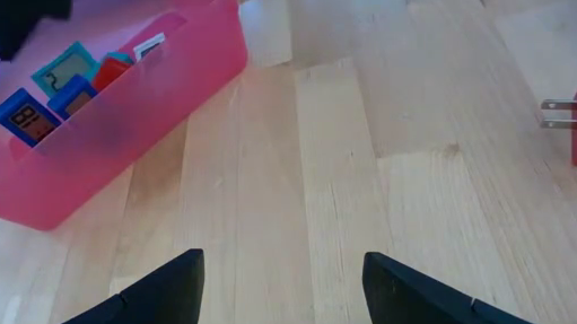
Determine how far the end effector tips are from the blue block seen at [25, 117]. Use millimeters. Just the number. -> 299
